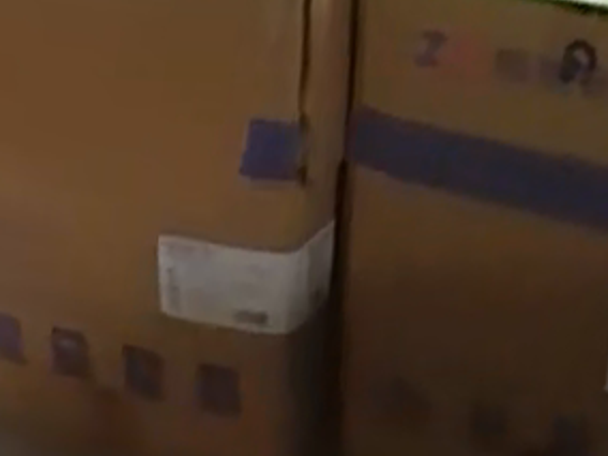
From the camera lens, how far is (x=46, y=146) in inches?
56.48

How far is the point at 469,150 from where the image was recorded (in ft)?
4.567

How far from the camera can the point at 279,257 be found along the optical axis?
147.2cm

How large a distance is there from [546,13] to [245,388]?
0.496 metres

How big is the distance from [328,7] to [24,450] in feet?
1.843

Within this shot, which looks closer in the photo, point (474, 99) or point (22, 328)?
point (474, 99)

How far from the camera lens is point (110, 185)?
1.447m

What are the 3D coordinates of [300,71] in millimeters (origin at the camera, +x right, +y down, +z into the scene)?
(-3, -138, 1318)

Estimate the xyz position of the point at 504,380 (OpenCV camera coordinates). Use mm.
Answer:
(192, 147, 1433)

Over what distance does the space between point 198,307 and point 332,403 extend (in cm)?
17.0

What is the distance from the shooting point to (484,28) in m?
1.321

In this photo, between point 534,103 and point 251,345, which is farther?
point 251,345

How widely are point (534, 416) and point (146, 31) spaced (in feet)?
1.698

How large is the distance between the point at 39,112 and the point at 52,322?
270mm

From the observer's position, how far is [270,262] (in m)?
1.476

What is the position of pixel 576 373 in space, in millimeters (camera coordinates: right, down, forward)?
(255, 137, 1400)

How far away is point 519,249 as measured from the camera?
1.409 meters

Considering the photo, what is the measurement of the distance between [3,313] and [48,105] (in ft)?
0.952

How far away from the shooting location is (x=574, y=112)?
1.337 meters

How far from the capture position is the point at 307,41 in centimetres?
136.4

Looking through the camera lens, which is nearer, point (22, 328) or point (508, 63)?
point (508, 63)
